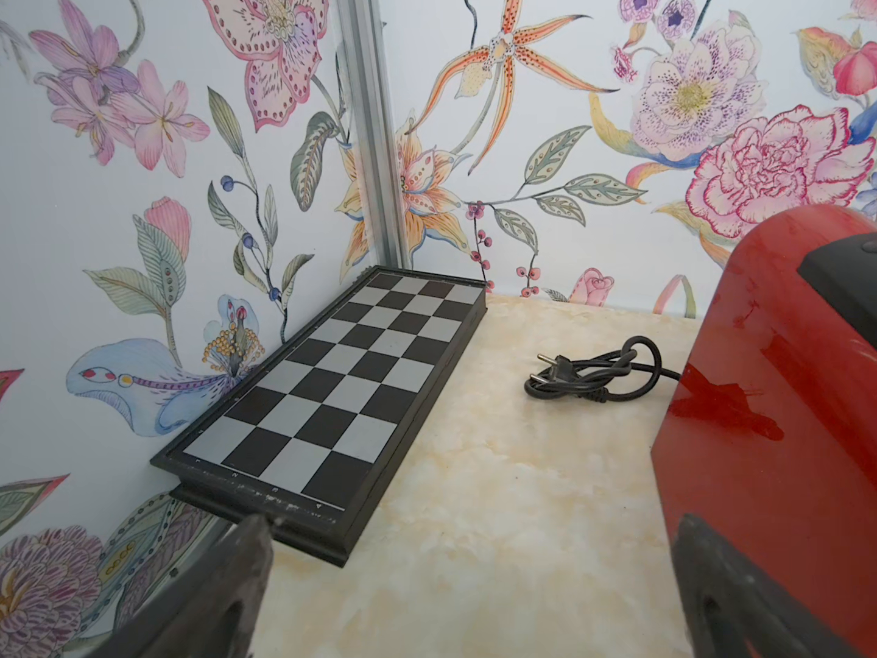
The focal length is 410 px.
Prompt: Please find the distance between the red machine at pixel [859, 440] and the gripper's fingertips.
Response: 5.4 inches.

